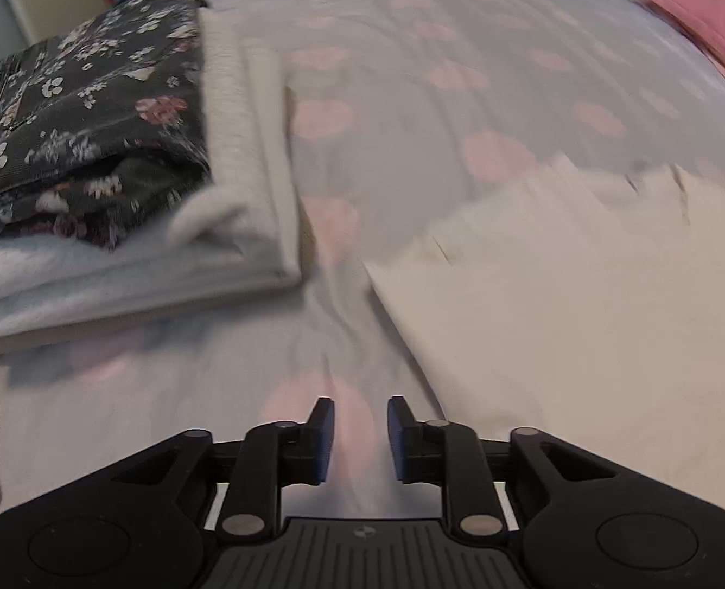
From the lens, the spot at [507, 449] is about 9.3cm away.
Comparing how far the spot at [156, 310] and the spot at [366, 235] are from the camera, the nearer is the spot at [156, 310].
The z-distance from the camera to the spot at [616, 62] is 48.3cm.
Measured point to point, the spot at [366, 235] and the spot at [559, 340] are 15.4cm apart.
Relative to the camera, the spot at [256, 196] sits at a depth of 19.4cm.
